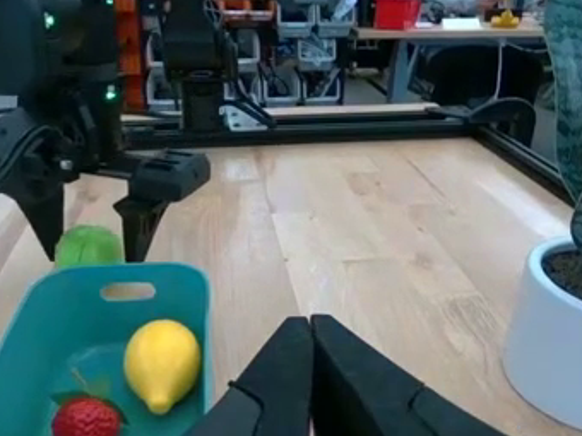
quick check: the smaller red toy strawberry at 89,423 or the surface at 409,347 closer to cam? The smaller red toy strawberry at 89,423 is the nearer one.
